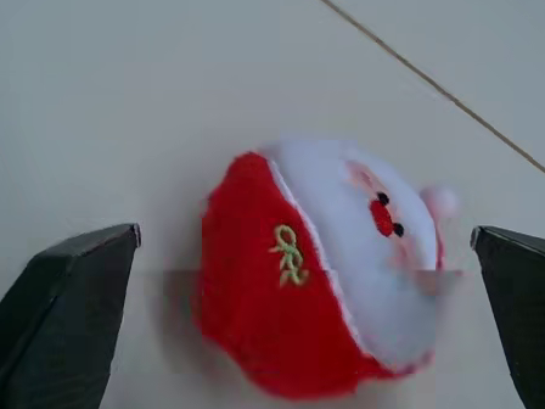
farther from lens, pixel (315, 22) or pixel (185, 402) ... pixel (315, 22)
pixel (312, 230) farther than pixel (0, 308) by (cm) ... 4.3
camera-to-pixel (257, 262) distance (cm) ... 10.6
distance camera to pixel (38, 353) (cm) ... 6.1
pixel (24, 301) depth value (cm) ... 6.4
d(pixel (315, 22), pixel (38, 353)) (cm) ... 18.7
